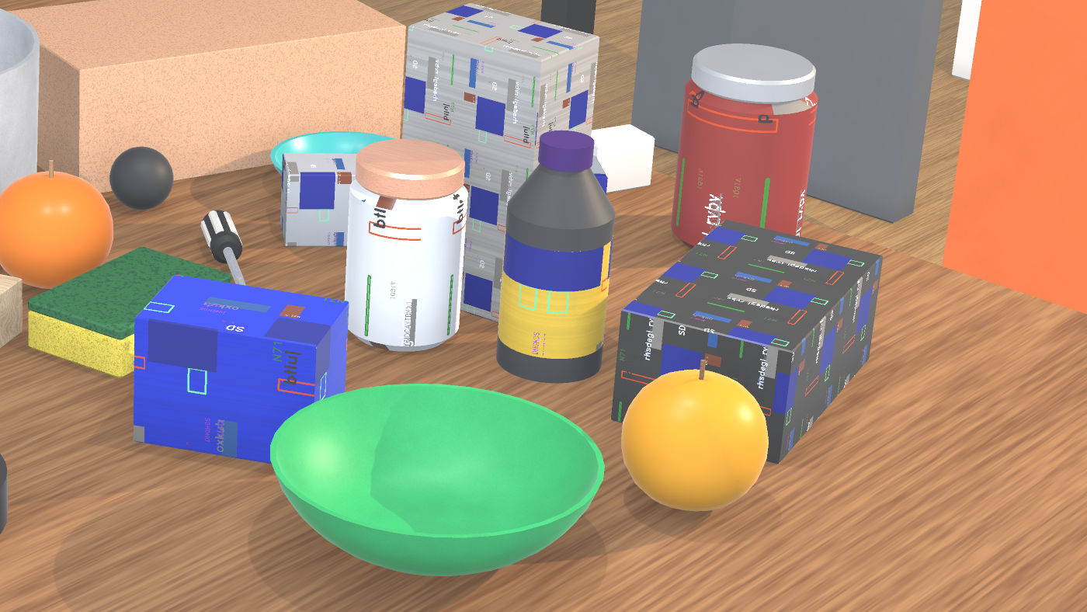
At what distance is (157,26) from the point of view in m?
1.67

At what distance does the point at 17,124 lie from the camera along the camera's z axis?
1.50 meters

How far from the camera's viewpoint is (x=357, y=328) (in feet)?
4.69

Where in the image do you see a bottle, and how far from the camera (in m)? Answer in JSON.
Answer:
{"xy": [556, 266], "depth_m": 1.380}

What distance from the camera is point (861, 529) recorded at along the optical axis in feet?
4.19

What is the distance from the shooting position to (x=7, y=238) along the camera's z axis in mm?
1442

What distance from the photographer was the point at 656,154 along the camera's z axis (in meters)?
3.77

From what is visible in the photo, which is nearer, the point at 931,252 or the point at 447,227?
the point at 447,227

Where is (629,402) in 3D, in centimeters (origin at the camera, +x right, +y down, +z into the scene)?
(4.6, 5.2, 136.2)

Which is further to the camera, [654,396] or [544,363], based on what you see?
[544,363]

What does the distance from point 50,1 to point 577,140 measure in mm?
736

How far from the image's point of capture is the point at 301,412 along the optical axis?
125.1 cm

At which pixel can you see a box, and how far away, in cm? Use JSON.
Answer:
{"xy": [232, 364], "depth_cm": 127.6}

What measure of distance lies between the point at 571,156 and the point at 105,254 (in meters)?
0.29

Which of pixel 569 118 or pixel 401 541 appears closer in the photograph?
pixel 401 541

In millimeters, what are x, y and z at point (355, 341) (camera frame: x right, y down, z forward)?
(-107, 20, 1440)

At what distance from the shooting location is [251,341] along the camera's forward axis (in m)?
1.27

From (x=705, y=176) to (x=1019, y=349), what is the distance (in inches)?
8.77

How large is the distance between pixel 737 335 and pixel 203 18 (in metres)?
0.53
